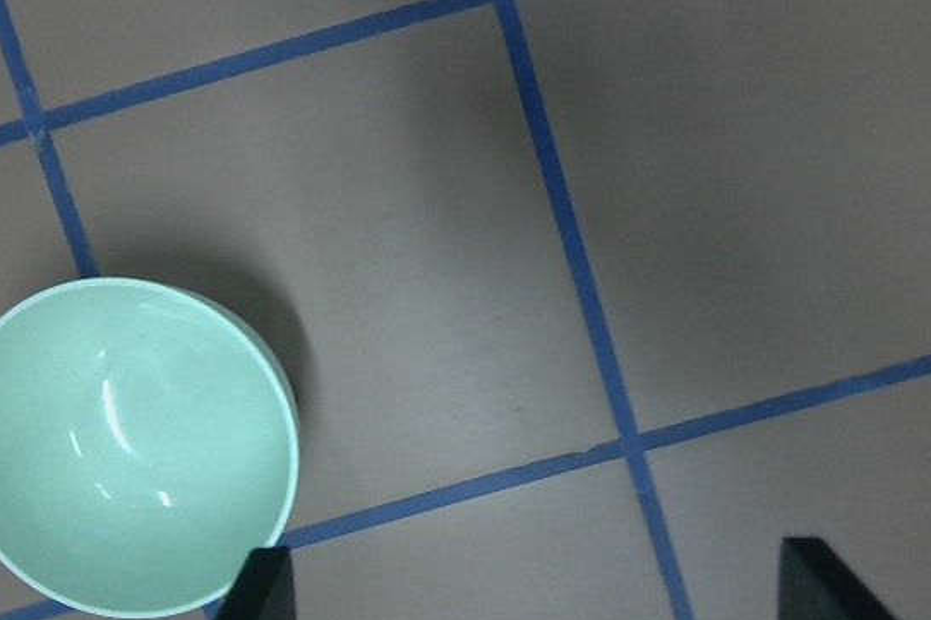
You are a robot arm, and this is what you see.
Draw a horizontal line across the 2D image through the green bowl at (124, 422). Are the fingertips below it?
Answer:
Yes.
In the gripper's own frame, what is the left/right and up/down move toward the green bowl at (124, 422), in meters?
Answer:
The gripper should go 0.184 m to the left and 0.041 m down.
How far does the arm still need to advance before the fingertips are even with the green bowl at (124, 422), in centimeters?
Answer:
Looks like 22.6 cm.
